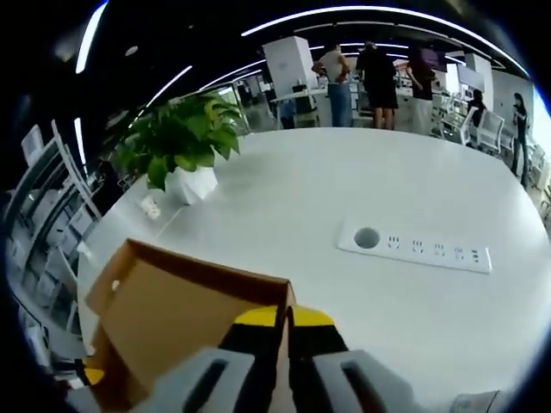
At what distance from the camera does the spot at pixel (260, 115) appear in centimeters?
It's 472.2 cm away.
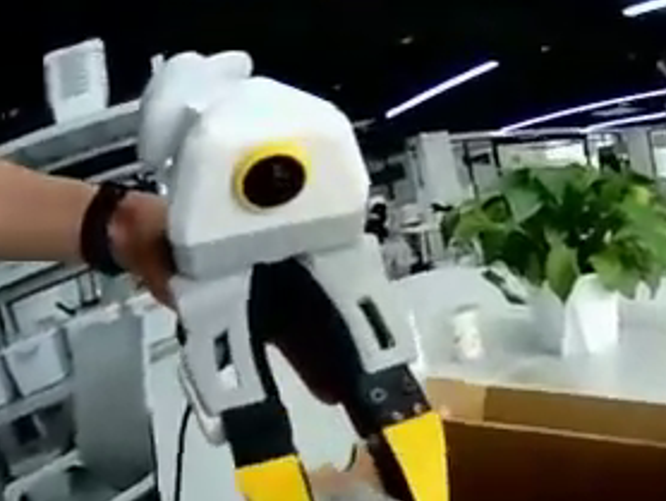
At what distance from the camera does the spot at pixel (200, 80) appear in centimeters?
It's 18.5 cm away.
